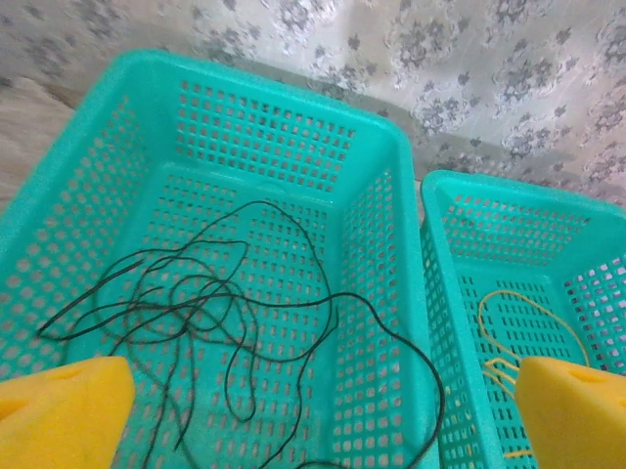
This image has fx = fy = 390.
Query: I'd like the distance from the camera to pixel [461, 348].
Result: ~25.2 centimetres
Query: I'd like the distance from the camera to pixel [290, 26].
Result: ~34.7 centimetres
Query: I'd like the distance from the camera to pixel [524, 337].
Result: ~39.9 centimetres
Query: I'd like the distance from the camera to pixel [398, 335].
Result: ~25.1 centimetres
